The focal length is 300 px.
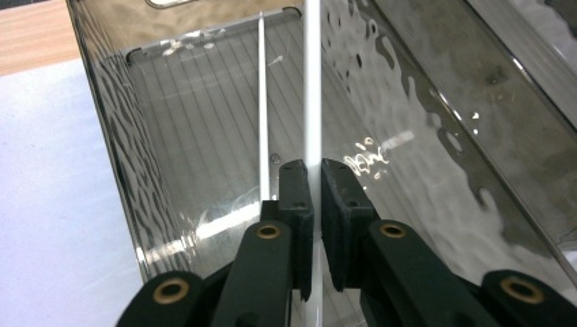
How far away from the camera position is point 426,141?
16.6cm

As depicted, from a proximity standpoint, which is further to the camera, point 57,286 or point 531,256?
point 57,286

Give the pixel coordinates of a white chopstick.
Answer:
(312, 82)

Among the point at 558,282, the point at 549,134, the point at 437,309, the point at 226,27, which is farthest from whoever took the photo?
the point at 226,27

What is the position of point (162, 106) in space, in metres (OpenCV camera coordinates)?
(-0.091, -0.041, 0.214)

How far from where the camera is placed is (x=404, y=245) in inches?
2.38

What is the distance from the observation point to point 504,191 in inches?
5.16

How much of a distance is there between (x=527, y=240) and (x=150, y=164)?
0.197 metres

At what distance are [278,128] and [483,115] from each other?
0.134 m

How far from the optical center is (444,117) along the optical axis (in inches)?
5.83

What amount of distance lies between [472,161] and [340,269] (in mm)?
106

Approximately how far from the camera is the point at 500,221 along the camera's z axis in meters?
0.138

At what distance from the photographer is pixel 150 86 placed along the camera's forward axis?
0.720 ft

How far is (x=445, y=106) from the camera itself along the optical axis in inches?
5.72

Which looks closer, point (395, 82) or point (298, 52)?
point (395, 82)

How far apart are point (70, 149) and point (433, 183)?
0.773 feet

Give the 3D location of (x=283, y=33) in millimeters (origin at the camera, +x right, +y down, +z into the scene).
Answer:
(-4, -109, 246)

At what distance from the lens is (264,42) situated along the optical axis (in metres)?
0.241
